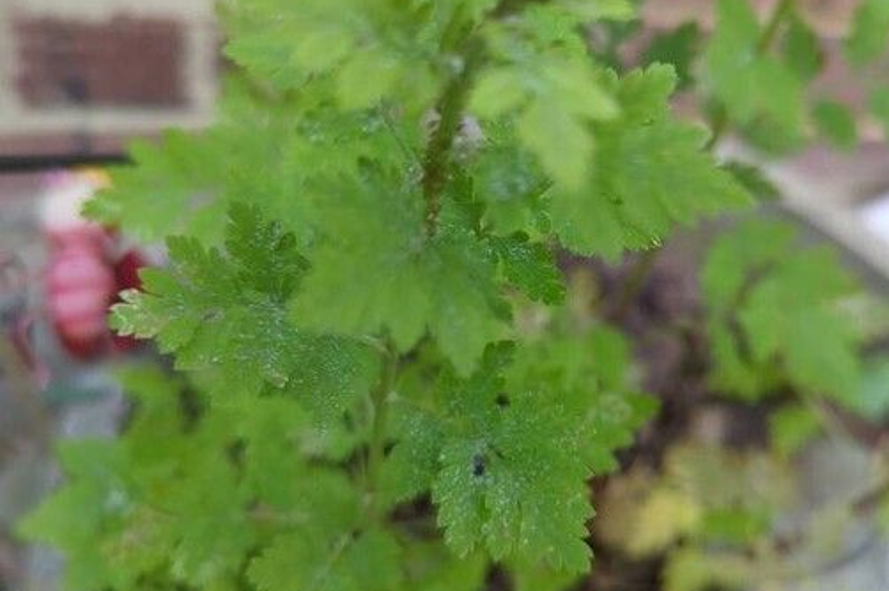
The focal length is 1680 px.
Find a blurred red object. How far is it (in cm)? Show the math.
Position in the image: (84, 271)
Opposite edges: (71, 177), (96, 356)
Size in the image = √((96 - 71)² + (356 - 177)²) = 181 px
Physical size ≈ 12.5 cm
Distance from the camera = focal length · physical size / size in the image = 1680 · 12.5 / 181 = 116.0 cm
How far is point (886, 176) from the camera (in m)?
1.74
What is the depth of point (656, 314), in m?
1.41
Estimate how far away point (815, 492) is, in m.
1.41
